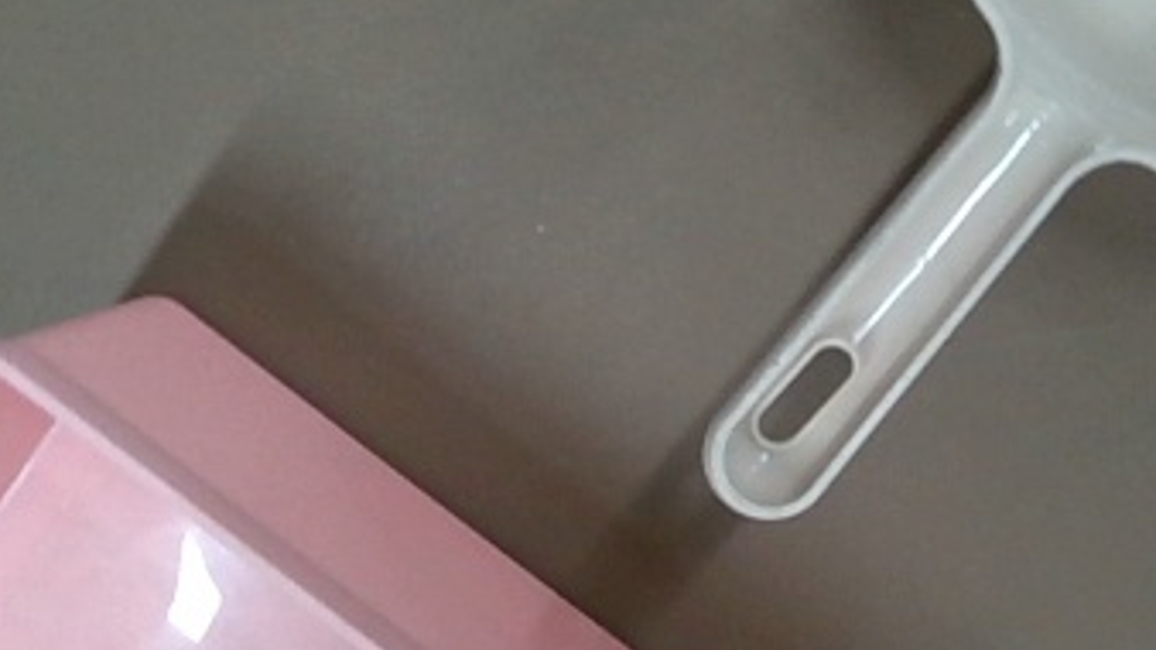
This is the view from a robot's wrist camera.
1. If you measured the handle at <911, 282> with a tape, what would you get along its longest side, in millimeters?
126 millimeters, roughly.
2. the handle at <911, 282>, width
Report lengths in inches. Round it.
Around 1 inch across.
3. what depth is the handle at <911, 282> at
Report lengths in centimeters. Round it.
Close to 33 centimeters.
